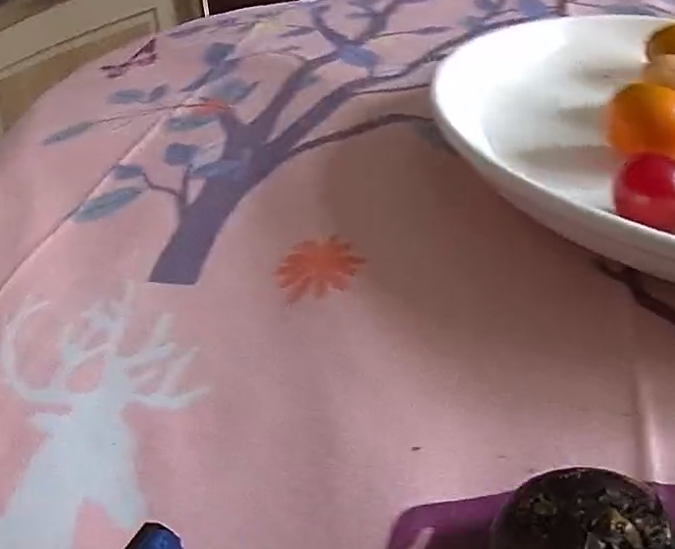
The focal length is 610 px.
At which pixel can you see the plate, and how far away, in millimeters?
(535, 130), 259 millimeters

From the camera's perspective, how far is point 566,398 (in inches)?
6.05

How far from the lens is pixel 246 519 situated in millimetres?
146

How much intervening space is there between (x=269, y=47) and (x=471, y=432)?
14.55 inches

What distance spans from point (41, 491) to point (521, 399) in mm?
147

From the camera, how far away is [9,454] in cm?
17.6

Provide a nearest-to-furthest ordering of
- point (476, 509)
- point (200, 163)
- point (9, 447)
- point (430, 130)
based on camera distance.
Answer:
point (476, 509) < point (9, 447) < point (430, 130) < point (200, 163)

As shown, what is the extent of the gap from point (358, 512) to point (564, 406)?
0.062 m

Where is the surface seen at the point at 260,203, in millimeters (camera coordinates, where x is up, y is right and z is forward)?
(31, -34, 262)

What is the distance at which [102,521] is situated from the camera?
0.152m

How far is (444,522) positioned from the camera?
134 millimetres

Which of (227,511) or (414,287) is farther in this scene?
(414,287)

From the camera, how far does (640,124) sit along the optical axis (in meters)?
0.206

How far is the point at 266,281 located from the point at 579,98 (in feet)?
0.609

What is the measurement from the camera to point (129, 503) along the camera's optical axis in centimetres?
15.5

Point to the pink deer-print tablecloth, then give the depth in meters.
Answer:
(289, 405), 0.172 meters

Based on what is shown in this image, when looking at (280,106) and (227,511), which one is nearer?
(227,511)

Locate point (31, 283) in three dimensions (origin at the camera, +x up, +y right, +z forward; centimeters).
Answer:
(0.0, -13.9, 24.9)

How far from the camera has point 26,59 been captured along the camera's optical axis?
1.096 meters
